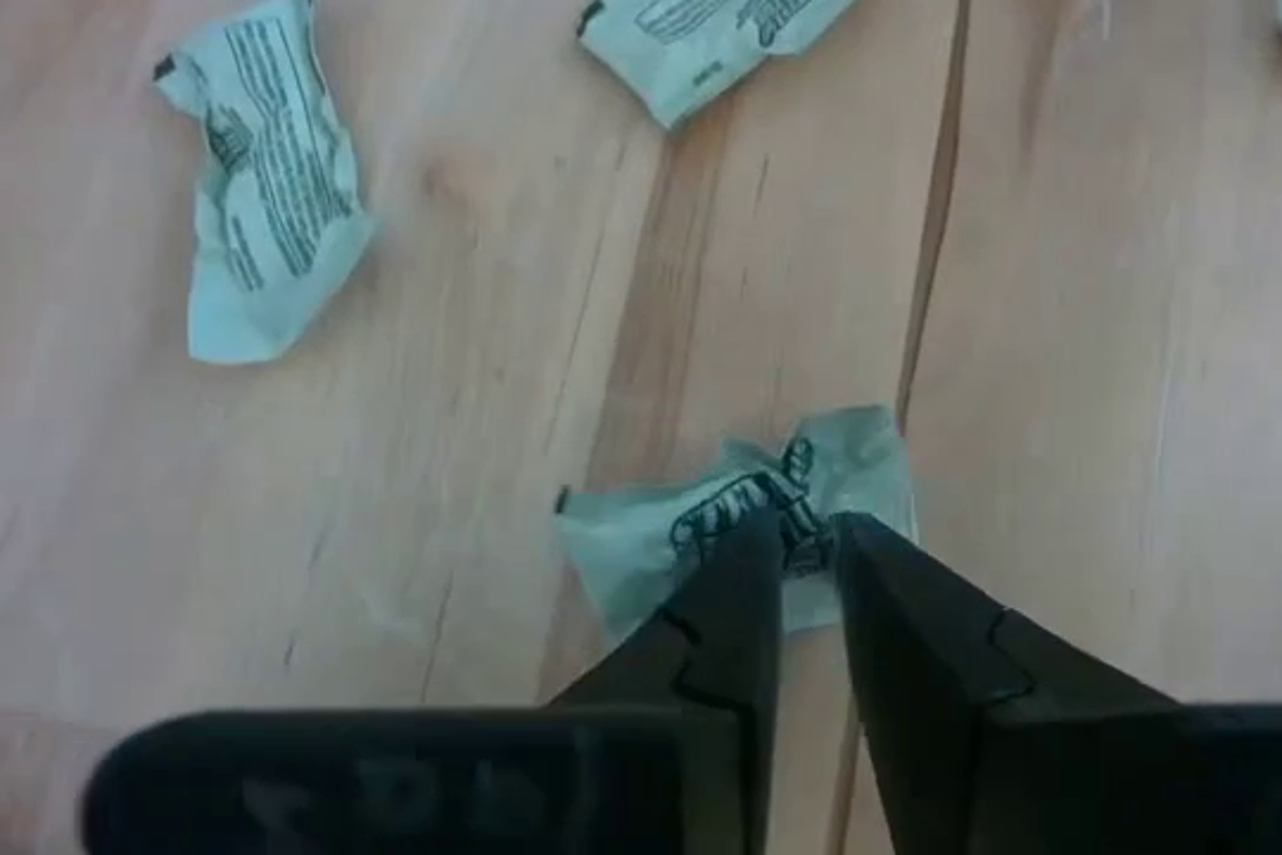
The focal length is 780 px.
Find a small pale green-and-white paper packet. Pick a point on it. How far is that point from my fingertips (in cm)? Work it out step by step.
Where the fingertips would meet: at (827, 556), depth ≈ 10.9 cm
Small pale green-and-white paper packet: at (278, 217), depth ≈ 11.3 cm
Forward = object depth - fingertip depth = 11.3 - 10.9 = 0.4 cm
Right of the fingertips ≈ -8.0 cm
Down from the fingertips ≈ -4.9 cm
Distance = √(forward² + right² + down²) = √(0.4² + (-8.0)² + (-4.9)²) = 9.4 cm
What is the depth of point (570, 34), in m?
0.126
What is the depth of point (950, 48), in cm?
12.7
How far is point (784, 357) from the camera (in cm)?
11.7
